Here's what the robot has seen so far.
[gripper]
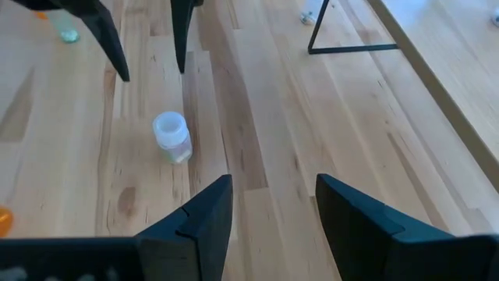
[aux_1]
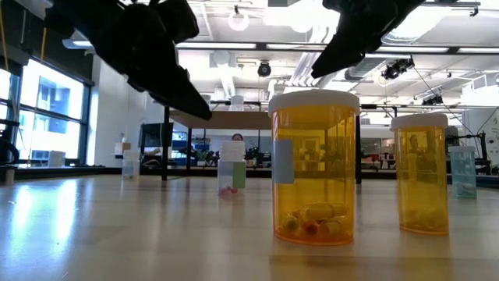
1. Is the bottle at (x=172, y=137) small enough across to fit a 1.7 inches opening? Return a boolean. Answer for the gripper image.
true
